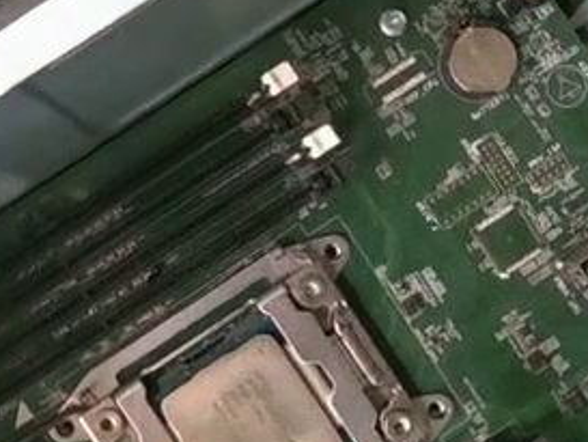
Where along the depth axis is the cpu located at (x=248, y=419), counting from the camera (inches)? Roughly 9.6 inches.
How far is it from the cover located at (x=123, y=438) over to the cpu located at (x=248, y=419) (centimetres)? Best guess: 3.7 centimetres.
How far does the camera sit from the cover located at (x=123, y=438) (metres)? Depth: 0.245 metres.
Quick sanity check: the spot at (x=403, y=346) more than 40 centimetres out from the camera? no
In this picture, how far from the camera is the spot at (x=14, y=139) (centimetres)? It's roughly 18.0 centimetres from the lens.
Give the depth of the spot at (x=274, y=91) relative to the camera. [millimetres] Its depth is about 235 millimetres.
